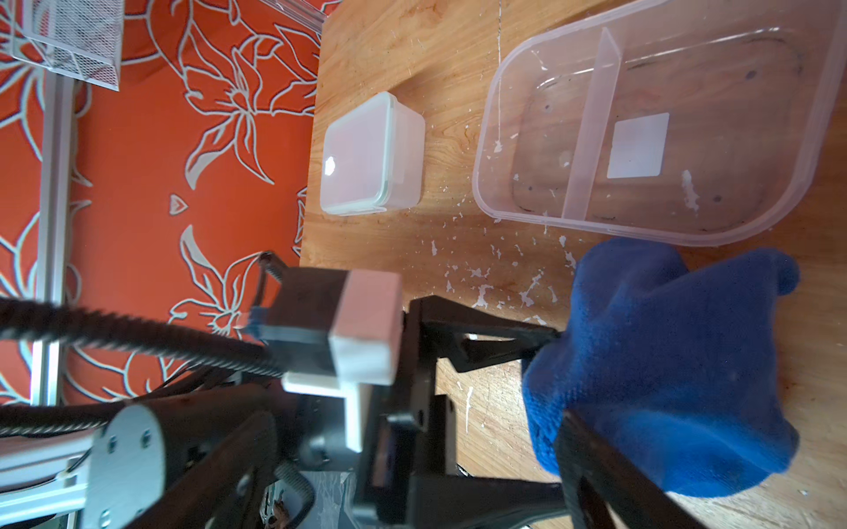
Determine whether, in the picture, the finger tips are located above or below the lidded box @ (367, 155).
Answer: below
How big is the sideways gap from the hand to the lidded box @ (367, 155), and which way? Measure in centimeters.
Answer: left 6.7 centimeters
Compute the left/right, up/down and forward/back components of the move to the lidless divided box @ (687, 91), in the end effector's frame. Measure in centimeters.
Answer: right 19.5 centimeters; up 9.3 centimeters; forward 18.1 centimeters
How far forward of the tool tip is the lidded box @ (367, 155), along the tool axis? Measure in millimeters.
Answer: 352 millimeters
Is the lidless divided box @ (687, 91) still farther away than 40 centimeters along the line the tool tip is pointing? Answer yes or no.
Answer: no
